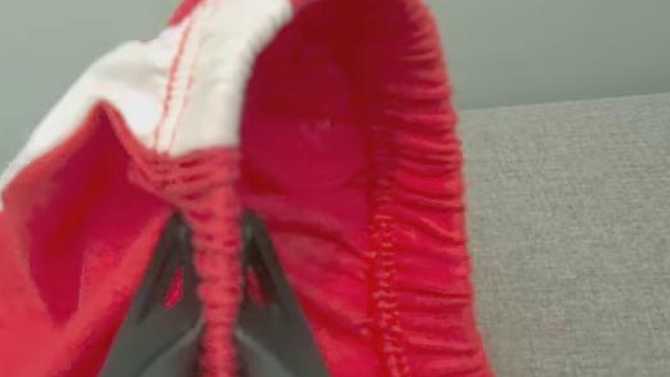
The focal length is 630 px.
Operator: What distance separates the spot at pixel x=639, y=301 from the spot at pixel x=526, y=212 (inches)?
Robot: 1.9 inches
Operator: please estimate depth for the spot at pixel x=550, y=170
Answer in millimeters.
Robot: 267 millimeters
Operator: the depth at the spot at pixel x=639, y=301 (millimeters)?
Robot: 219 millimeters
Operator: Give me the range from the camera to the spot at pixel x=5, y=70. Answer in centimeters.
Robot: 60.0 centimeters
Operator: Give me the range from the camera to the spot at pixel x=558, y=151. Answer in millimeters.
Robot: 274 millimeters
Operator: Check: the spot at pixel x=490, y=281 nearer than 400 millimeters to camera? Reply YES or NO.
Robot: YES
